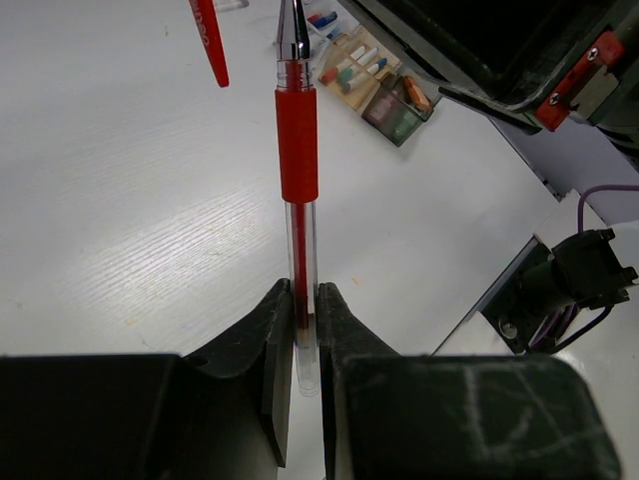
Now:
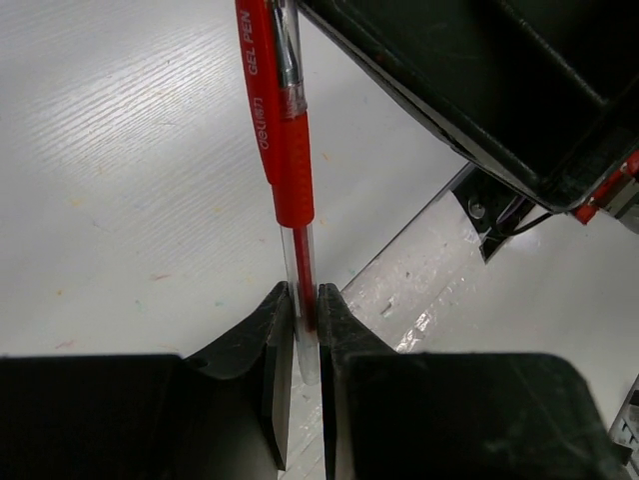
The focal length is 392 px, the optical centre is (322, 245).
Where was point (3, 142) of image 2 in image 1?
[80, 271]
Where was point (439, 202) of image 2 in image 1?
[469, 323]
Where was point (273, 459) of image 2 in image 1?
on the gripper
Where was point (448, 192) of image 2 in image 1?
[477, 313]
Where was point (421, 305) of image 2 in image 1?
hidden
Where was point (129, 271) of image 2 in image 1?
hidden
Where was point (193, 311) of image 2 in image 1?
hidden
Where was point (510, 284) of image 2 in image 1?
hidden
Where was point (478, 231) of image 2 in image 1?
[514, 351]
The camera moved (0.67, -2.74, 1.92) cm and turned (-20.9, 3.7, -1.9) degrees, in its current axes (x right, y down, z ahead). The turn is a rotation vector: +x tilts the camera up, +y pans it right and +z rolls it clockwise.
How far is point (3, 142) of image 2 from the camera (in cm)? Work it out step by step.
Same point in image 1: (80, 271)
Lens distortion: small
Without the rotation = (80, 271) rotated by (20.9, -3.7, 1.9) degrees = (32, 113)
Shift in x = 32 - 3 = 29 px
Pixels from centre = 32 - 322 = -290 px
Depth = (focal length × move right - pixels from centre × move ahead) / shift = (392 × 0.67 - (-290) × 1.92) / 29 = (262.64 - (-556.8)) / 29 = 819.44 / 29 = 28.3 cm
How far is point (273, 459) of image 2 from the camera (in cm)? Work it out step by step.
Same point in image 1: it moves with the camera, so can't triangulate
Depth ≈ 8.2 cm
